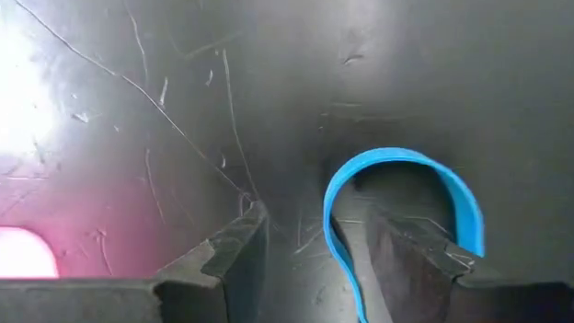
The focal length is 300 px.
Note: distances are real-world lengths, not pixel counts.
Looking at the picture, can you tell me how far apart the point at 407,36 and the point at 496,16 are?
0.035 m

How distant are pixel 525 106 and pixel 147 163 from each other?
16.6cm

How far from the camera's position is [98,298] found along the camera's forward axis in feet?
0.116

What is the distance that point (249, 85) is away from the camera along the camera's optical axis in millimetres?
129

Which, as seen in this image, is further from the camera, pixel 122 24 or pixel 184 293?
pixel 122 24

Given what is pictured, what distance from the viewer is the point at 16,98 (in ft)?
0.455

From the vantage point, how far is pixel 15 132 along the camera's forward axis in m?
0.142

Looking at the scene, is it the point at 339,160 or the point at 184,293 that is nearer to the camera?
the point at 184,293

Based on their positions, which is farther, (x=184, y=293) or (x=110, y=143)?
(x=110, y=143)

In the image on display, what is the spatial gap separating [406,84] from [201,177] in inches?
3.87

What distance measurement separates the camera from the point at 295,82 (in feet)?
0.418

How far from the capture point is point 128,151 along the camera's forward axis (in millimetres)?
139

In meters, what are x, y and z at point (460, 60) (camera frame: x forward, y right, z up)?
(0.121, 0.071, 0.042)

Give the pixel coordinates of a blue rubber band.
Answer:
[391, 155]

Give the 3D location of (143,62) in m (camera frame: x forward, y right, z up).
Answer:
(0.131, -0.063, 0.044)

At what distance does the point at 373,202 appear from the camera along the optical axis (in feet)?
0.431

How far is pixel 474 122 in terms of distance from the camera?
0.408ft
